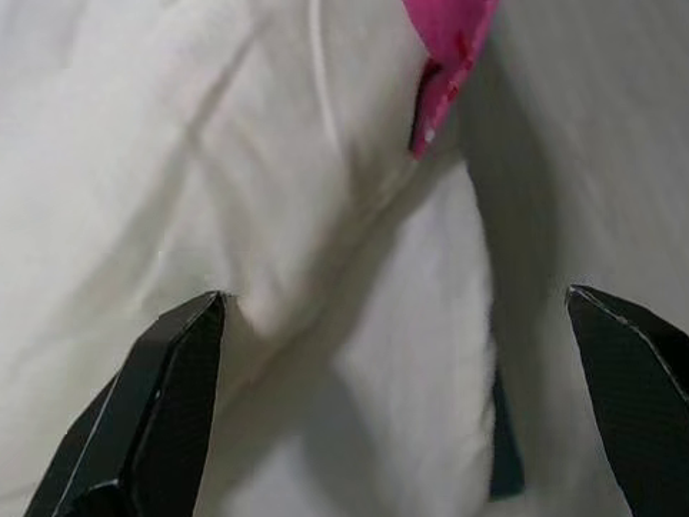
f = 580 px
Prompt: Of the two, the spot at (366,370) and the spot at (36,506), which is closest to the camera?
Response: Looks like the spot at (36,506).

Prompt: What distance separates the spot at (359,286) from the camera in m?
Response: Somewhere near 0.146m.

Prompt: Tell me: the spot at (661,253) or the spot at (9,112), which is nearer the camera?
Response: Going with the spot at (9,112).

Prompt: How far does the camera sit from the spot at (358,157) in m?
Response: The depth is 0.142m.

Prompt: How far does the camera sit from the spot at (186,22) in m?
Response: 0.133m, roughly.

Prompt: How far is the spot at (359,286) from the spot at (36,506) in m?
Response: That's roughly 0.091m.

